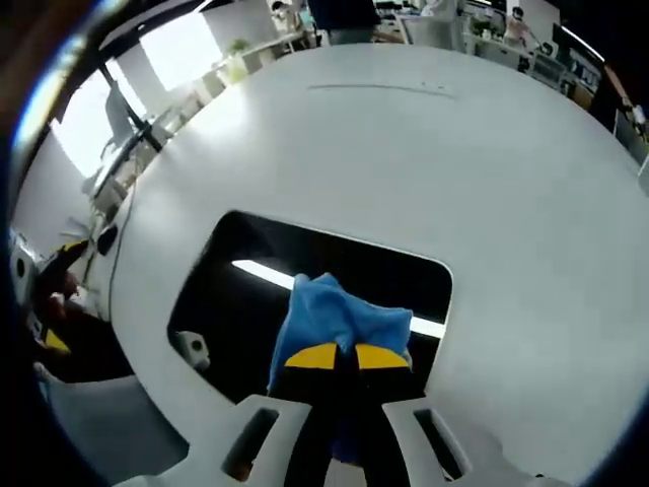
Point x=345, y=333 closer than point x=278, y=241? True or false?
true

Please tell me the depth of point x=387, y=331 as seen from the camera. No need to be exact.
11 centimeters

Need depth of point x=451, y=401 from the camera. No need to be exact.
10 centimeters

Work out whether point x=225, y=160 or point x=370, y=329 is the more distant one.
point x=225, y=160

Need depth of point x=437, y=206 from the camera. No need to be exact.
17 centimeters

